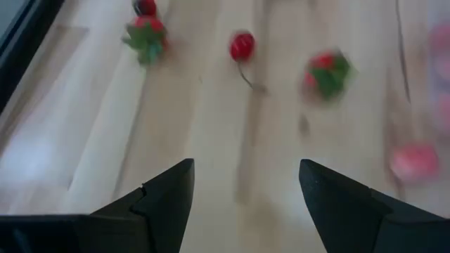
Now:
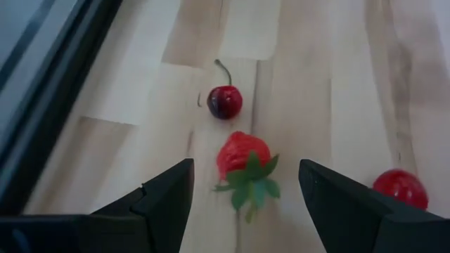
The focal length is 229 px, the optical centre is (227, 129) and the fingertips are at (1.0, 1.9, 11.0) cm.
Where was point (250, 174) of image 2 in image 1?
[147, 36]
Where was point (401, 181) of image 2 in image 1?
[241, 39]
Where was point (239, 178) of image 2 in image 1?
[139, 36]
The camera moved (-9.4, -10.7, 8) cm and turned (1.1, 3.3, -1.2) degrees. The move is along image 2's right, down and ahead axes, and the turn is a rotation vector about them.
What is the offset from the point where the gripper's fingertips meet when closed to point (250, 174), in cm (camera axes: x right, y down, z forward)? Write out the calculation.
Same point in image 1: (147, 36)
Lens distortion: small
With the camera's turn undone = (147, 36) rotated by (-1.1, -3.3, 1.2) degrees = (135, 37)
Parallax in y = 37 - 174 = -137 px
Pixels from centre = 37 - 129 = -92 px
Depth = (focal length × move down - pixels from centre × move ahead) / parallax = (229 × (-10.7) - (-92) × 8) / (-137) = (-2450.3 - (-736)) / (-137) = -1714.3 / (-137) = 12.5 cm
Right of the camera = (x - centre x) × depth / focal length = (250 - 227) × 12.5 / 229 = 1.3 cm
Down from the camera = (y - centre y) × depth / focal length = (174 - 129) × 12.5 / 229 = 2.5 cm
From the fingertips = (right, down, depth) - fingertips = (1.3, 2.5, 12.5) - (1.0, 1.9, 11.0) = (0.3, 0.6, 1.5) cm
Is that point where the fingertips would close? maybe
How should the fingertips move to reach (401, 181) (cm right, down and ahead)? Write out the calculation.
Same point in image 1: (241, 39)
Lens distortion: small
With the camera's turn undone = (241, 39) rotated by (-1.1, -3.3, 1.2) degrees = (230, 44)
Parallax in x = 230 - 401 = -171 px
Pixels from centre = 230 - 227 = 3 px
Depth = (focal length × move right - pixels from centre × move ahead) / parallax = (229 × (-9.4) - 3 × 8) / (-171) = (-2152.6 - 24) / (-171) = -2176.6 / (-171) = 12.7 cm
Right of the camera ≈ 9.9 cm
Down from the camera ≈ 3.0 cm
From the fingertips = (right, down, depth) - fingertips = (9.9, 3.0, 12.7) - (1.0, 1.9, 11.0) = (8.9, 1.1, 1.7) cm
Is that point where the fingertips would close? no
